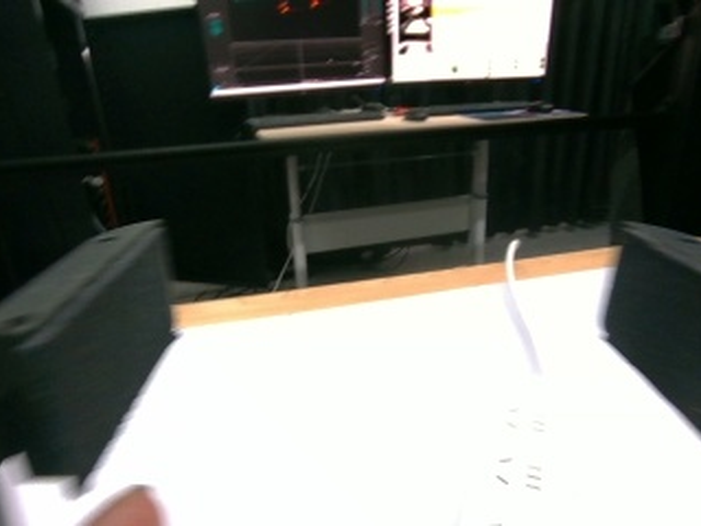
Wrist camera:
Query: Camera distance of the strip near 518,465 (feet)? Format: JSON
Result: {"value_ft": 0.8}
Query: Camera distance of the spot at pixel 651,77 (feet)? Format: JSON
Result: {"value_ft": 5.2}
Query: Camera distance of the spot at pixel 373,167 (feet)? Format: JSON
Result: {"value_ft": 7.2}
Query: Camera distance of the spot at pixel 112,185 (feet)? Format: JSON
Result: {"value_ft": 6.3}
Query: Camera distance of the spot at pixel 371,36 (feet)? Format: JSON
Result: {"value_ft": 5.5}
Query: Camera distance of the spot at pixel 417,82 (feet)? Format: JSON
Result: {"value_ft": 5.9}
